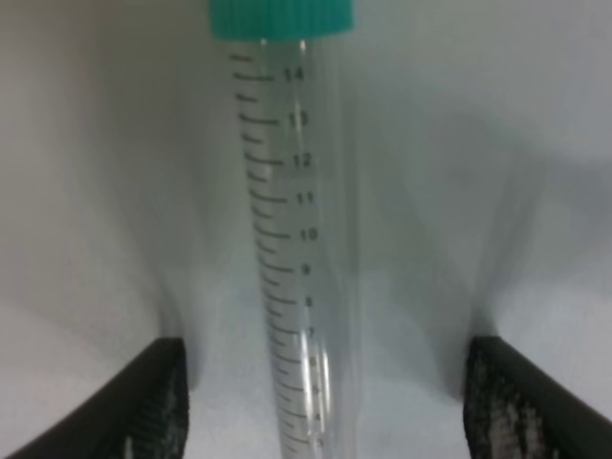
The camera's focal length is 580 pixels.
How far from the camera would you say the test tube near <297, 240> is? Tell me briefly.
Looks like 11.3 cm.
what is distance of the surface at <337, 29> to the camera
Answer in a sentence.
The surface at <337, 29> sits about 9.4 cm away.
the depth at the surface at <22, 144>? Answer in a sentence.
The surface at <22, 144> sits about 10.7 cm away.
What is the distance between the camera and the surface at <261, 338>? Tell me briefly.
About 12.2 cm.
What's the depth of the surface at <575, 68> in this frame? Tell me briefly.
10.0 cm or so.
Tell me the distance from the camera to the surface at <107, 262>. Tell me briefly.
Somewhere near 11.6 cm.
